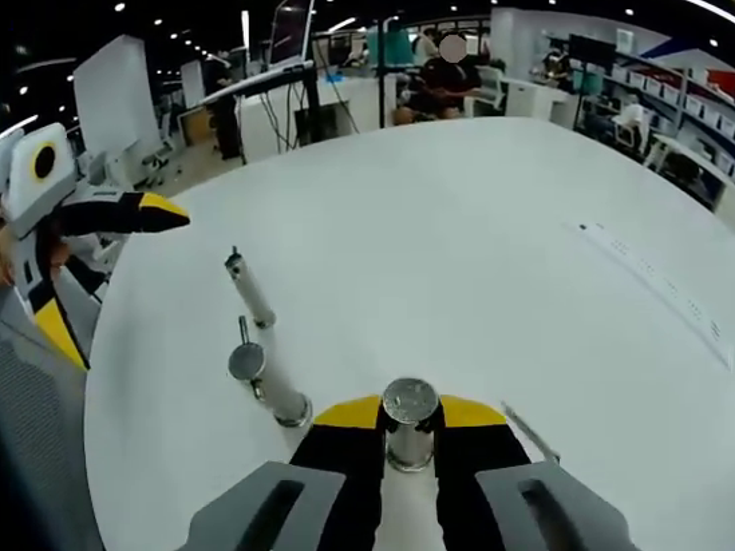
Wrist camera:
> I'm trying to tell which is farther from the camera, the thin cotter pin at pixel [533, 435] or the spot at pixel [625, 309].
The spot at pixel [625, 309].
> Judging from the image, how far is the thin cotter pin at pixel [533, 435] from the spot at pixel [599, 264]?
200 millimetres.
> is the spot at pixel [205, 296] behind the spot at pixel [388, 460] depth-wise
Yes.
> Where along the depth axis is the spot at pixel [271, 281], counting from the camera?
244 millimetres.
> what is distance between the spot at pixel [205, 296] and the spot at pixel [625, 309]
389 millimetres.
